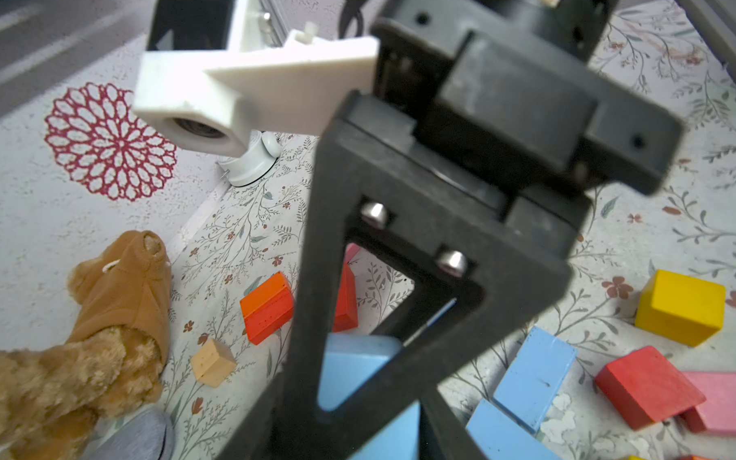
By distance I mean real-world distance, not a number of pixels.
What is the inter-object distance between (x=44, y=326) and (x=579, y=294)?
1.985 feet

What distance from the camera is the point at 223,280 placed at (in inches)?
14.76

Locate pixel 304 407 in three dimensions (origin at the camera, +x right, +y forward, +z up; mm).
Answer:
(-16, 68, -42)

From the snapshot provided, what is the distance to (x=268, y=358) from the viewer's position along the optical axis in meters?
0.28

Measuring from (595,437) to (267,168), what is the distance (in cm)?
52.7

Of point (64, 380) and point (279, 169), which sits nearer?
point (64, 380)

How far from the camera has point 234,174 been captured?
51.0cm

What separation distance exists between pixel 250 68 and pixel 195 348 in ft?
1.13

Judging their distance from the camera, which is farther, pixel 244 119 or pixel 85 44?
pixel 85 44

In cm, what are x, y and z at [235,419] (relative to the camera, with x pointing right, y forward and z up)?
(-12.4, 25.0, -16.6)

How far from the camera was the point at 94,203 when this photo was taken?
38.2 cm

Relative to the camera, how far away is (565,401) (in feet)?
0.62

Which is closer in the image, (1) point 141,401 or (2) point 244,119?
(2) point 244,119

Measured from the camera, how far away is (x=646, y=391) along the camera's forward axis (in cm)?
16.5

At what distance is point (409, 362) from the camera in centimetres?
6.5

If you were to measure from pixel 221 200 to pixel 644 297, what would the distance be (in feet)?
1.91

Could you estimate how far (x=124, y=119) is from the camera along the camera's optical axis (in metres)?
0.41
